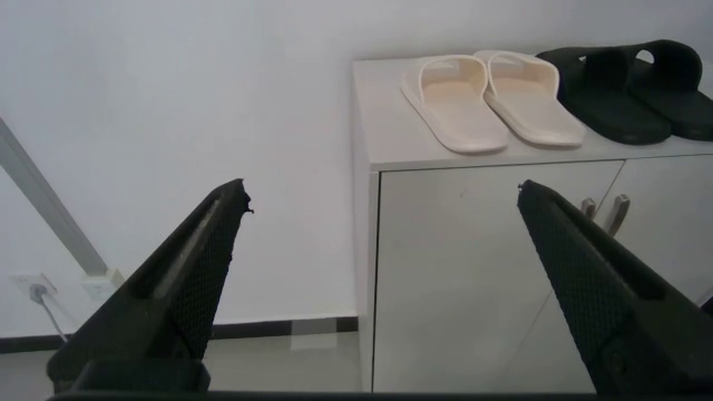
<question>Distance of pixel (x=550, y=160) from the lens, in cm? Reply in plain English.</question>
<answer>Pixel (x=550, y=160) is at a depth of 38.5 centimetres.</answer>
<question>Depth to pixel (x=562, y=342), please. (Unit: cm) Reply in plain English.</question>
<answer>The distance between the lens and pixel (x=562, y=342) is 66.7 centimetres.</answer>
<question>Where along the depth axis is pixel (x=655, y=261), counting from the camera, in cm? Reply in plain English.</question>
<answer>Looking through the camera, pixel (x=655, y=261) is about 52.6 centimetres away.</answer>
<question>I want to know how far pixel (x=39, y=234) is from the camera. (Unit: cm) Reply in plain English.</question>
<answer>The camera sees pixel (x=39, y=234) at a depth of 76.6 centimetres.</answer>
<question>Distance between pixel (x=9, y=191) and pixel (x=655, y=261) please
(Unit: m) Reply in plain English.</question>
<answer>Measured in 3D, the distance from pixel (x=9, y=191) to pixel (x=655, y=261) is 1.132 metres.</answer>
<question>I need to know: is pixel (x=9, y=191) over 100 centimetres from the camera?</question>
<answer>No</answer>
